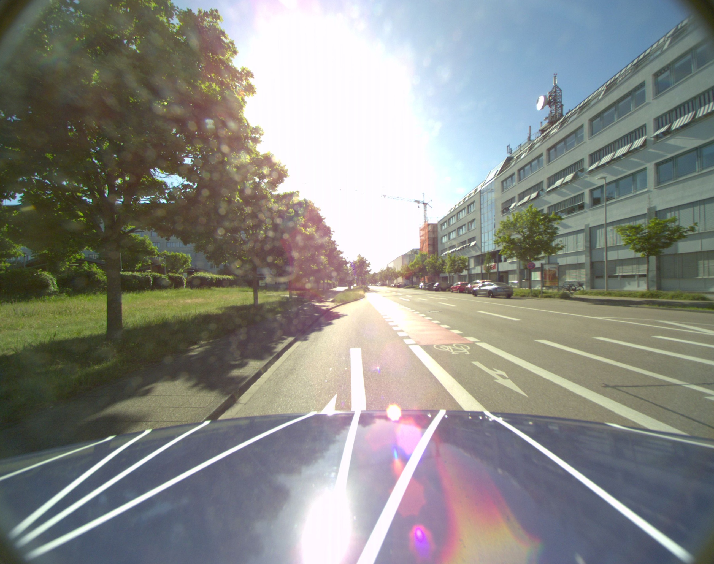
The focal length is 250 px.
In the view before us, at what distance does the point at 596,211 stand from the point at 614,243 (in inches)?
146

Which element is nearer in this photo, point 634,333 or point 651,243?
point 634,333

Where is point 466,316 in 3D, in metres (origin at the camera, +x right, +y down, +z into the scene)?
(4.94, 1.44, 11.46)

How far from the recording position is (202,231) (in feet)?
19.5

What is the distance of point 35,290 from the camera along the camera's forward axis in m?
16.8

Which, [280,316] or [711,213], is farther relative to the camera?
[711,213]

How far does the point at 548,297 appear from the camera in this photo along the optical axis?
20024mm

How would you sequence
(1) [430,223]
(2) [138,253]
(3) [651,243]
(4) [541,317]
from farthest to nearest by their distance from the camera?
(1) [430,223], (3) [651,243], (4) [541,317], (2) [138,253]

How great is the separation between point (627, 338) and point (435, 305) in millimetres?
10562

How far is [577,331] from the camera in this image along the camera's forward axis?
760cm

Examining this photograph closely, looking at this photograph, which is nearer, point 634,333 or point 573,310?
point 634,333

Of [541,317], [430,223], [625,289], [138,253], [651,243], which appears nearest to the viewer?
[138,253]

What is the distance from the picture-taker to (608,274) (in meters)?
23.7

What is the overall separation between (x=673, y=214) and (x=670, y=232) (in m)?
4.55

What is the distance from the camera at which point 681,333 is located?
6.99 m

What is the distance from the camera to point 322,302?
68.7 feet

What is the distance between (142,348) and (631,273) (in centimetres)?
3291

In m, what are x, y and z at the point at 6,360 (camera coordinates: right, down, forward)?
(-7.69, 1.65, 5.48)

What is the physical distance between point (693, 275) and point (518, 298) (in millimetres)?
10771

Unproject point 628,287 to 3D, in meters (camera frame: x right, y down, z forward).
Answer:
(23.73, 0.24, 22.06)

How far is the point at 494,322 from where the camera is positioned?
9670 millimetres

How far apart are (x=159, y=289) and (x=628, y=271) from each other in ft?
148

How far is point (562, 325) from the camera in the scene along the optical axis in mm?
8580
